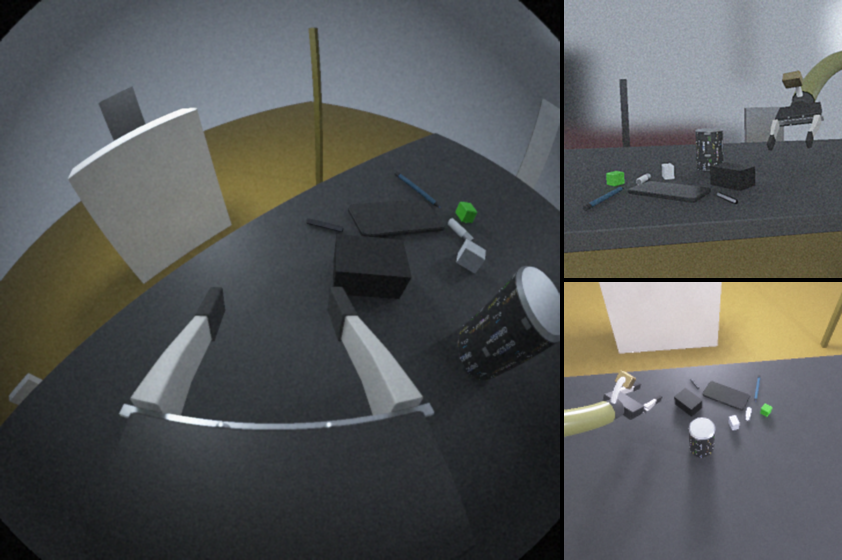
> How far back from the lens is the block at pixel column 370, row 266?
21.5 cm
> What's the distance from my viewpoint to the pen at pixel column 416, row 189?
35.4 cm
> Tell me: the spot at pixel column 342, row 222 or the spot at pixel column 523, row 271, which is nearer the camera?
the spot at pixel column 523, row 271
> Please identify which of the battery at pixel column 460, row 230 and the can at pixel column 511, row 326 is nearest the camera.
the can
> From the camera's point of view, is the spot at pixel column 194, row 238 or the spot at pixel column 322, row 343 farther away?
the spot at pixel column 194, row 238
